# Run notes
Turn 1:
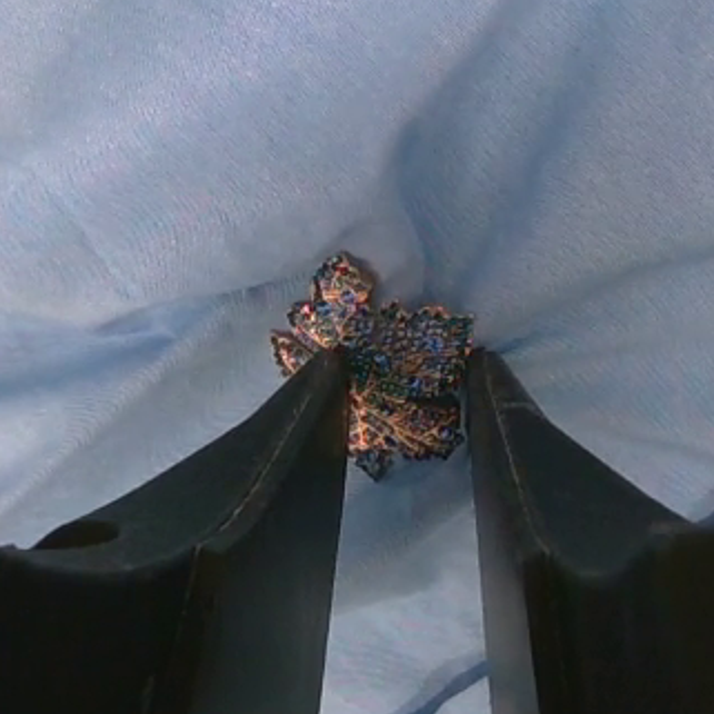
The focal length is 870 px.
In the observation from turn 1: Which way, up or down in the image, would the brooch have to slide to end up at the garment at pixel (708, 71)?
up
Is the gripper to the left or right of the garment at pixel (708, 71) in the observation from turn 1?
left
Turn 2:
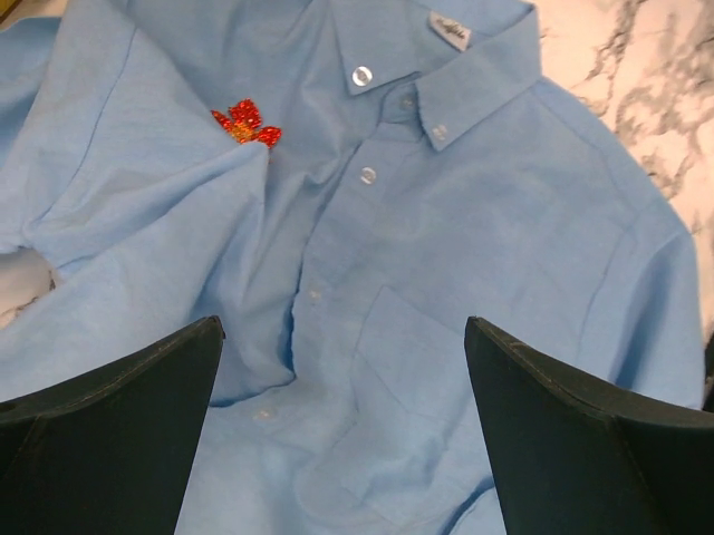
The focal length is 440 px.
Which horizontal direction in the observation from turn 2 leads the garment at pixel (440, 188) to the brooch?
left
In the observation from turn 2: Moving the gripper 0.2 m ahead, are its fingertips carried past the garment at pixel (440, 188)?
yes
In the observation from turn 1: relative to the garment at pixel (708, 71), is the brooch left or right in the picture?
left
